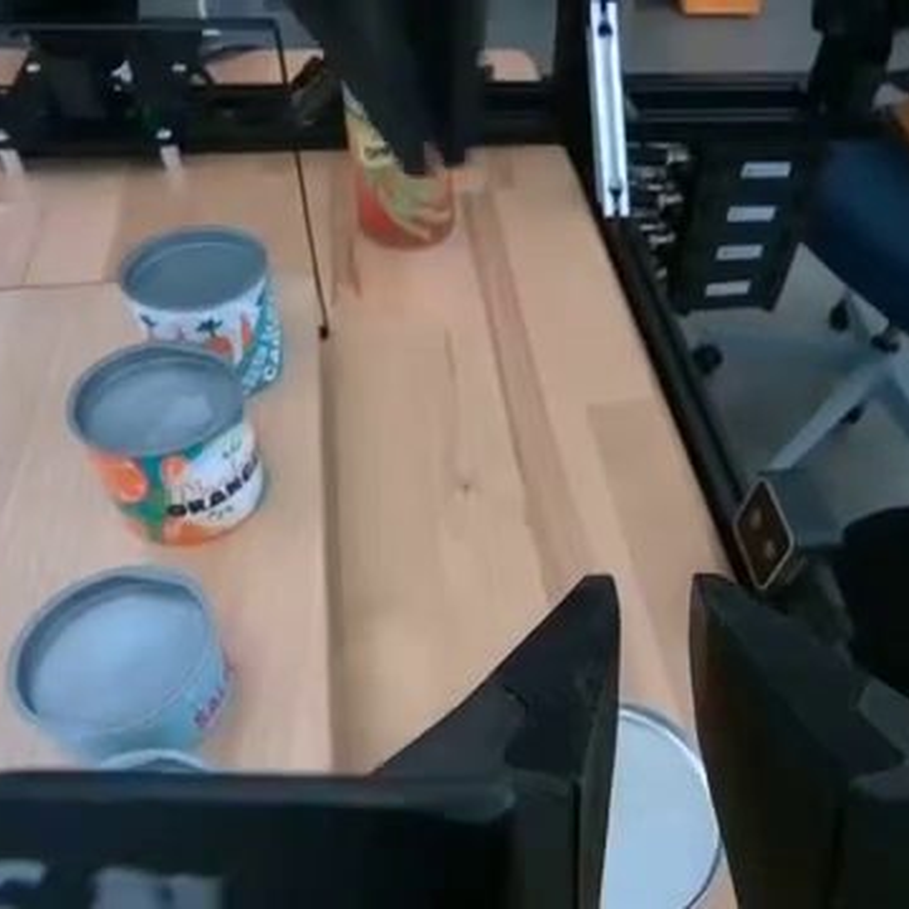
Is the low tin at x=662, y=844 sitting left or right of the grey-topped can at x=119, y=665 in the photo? right
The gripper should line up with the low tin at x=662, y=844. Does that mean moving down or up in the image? down
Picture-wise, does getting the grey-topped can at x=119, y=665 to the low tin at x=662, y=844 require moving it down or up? down
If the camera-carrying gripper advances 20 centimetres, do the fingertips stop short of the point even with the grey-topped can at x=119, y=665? no
